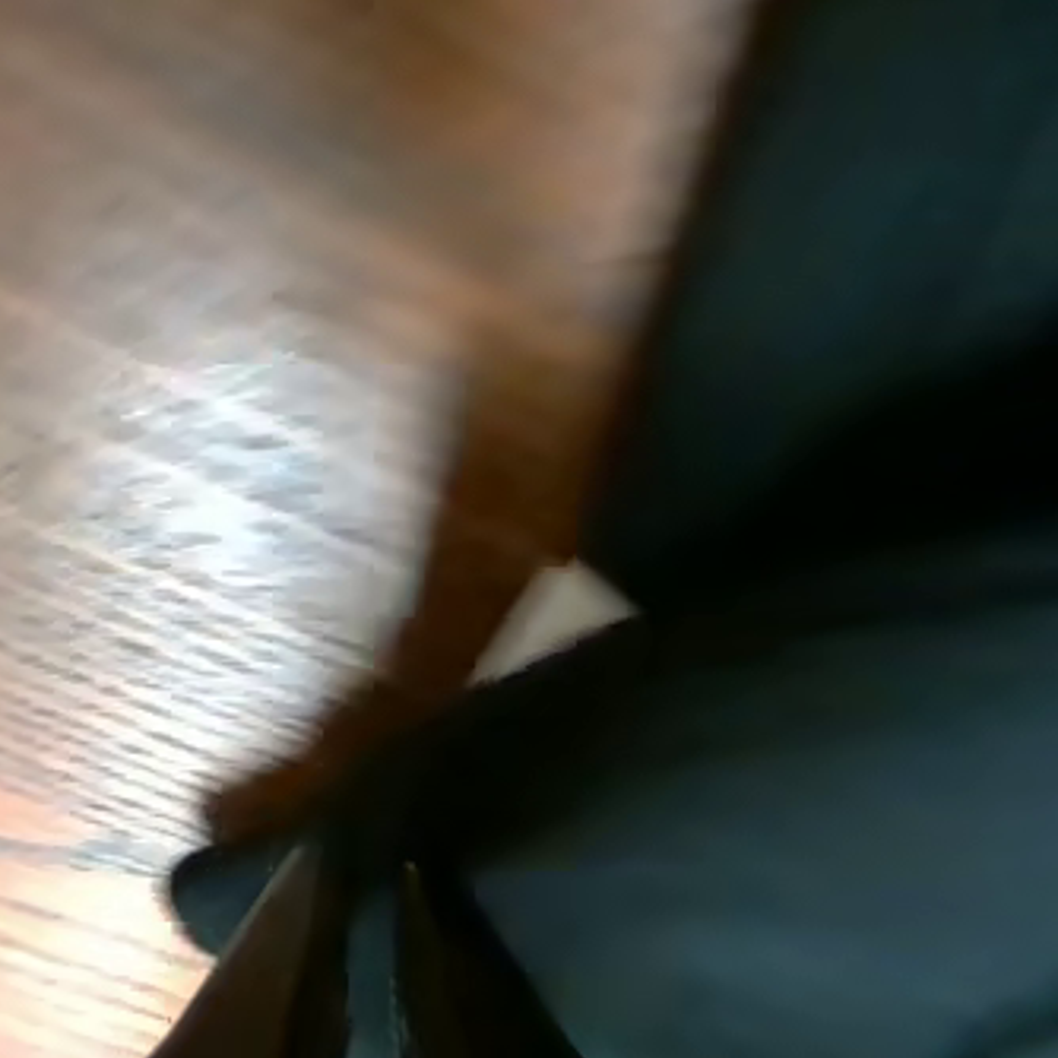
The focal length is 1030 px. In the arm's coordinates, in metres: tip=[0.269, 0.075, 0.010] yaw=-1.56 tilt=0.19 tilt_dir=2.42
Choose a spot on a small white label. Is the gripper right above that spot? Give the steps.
Small white label: pixel (549, 622)
Spot straight below the gripper: (388, 766)
Error right in the image ≈ 0.015 m
Error up in the image ≈ 0.020 m
Image right, in the arm's axes = (cos(yaw), sin(yaw)) = (cos(-1.56), sin(-1.56)) = (0.011, -1.000)
Image up, in the arm's axes = (-sin(yaw), cos(yaw)) = (1.000, 0.011)
Move = error right × image right + error up × image up = 0.015 × (0.011, -1.000) + 0.020 × (1.000, 0.011) = (0.020, -0.015) m
Target = tip + move = (0.269, 0.075) + (0.020, -0.015) = (0.289, 0.060) m
Length of the move = √(0.020² + (-0.015)²) = 0.025 m
Lined up (within 0.02 m)? 0.025 ≥ 0.02, so no
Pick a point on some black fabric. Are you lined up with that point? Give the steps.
Black fabric: pixel (945, 597)
Spot straight below the gripper: (388, 766)
Error right in the image ≈ 0.046 m
Error up in the image ≈ 0.031 m
Image right, in the arm's axes = (cos(yaw), sin(yaw)) = (cos(-1.56), sin(-1.56)) = (0.011, -1.000)
Image up, in the arm's axes = (-sin(yaw), cos(yaw)) = (1.000, 0.011)
Move = error right × image right + error up × image up = 0.046 × (0.011, -1.000) + 0.031 × (1.000, 0.011) = (0.032, -0.046) m
Target = tip + move = (0.269, 0.075) + (0.032, -0.046) = (0.301, 0.029) m
Length of the move = √(0.032² + (-0.046)²) = 0.056 m
Lined up (within 0.02 m)? 0.056 ≥ 0.02, so no
